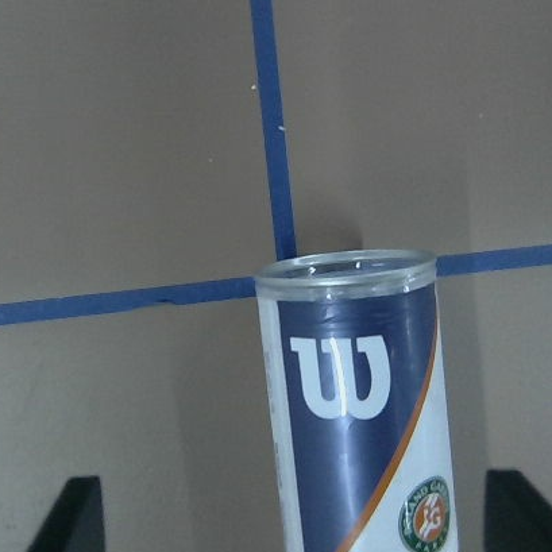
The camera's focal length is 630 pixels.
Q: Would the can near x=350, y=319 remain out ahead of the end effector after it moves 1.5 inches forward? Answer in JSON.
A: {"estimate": true}
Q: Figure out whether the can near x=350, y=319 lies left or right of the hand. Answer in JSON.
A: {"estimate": "right"}
